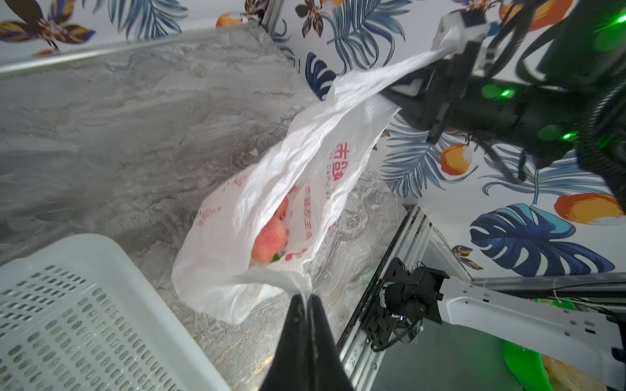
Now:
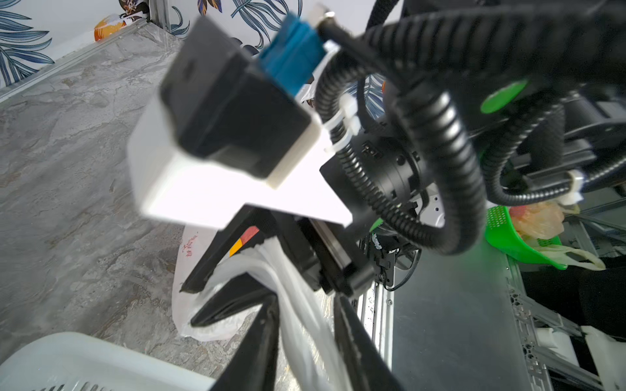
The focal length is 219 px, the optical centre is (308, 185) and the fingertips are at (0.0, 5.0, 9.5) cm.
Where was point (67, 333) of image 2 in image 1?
[109, 239]
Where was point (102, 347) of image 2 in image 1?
[127, 265]
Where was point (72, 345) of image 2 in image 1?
[109, 251]
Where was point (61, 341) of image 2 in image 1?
[103, 243]
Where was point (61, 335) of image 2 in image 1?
[105, 238]
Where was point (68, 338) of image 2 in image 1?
[109, 243]
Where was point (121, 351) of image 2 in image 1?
[139, 275]
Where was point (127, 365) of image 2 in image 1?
[138, 290]
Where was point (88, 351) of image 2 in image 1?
[117, 262]
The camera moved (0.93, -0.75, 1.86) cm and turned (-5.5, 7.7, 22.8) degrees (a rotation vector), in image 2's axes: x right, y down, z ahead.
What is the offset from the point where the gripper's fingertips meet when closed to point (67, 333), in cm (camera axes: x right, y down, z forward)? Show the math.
Same point in image 1: (109, 239)
Lens distortion: small
Without the rotation = (109, 239) rotated by (5.5, -7.7, -22.8) degrees = (96, 308)
Shift in x = 96 - 67 = 29 px
Pixels from centre = 96 - 308 = -212 px
Depth = (focal length * move right - pixels from centre * move ahead) / shift = (219 * 0.93 - (-212) * 1.86) / 29 = (203.67 - (-394.32)) / 29 = 597.99 / 29 = 20.6 cm
Right of the camera ≈ -22.7 cm
Down from the camera ≈ 13.2 cm
From the fingertips = (right, down, depth) - fingertips = (-22.7, 13.2, 20.6) - (0.0, 5.0, 9.5) = (-22.7, 8.2, 11.1) cm
Is that point where the fingertips would close? no
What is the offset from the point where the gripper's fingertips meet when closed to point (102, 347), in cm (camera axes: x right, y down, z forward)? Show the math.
Same point in image 1: (127, 265)
Lens distortion: small, but non-square pixels can throw off triangulation
Estimated depth ≈ 21.0 cm
Right of the camera ≈ -19.8 cm
Down from the camera ≈ 14.6 cm
From the fingertips = (right, down, depth) - fingertips = (-19.8, 14.6, 21.0) - (0.0, 5.0, 9.5) = (-19.8, 9.6, 11.5) cm
Is that point where the fingertips would close? no
